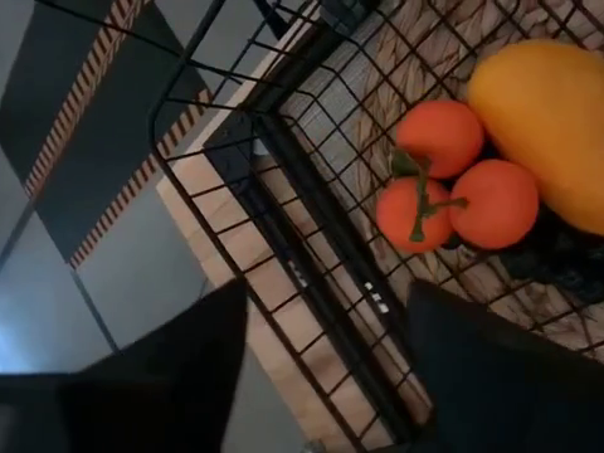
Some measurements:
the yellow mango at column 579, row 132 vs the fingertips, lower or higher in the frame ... higher
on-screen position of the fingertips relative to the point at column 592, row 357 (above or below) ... above
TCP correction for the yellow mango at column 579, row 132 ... right by 11.8 cm; up by 3.4 cm
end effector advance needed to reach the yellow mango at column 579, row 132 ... 9.3 cm
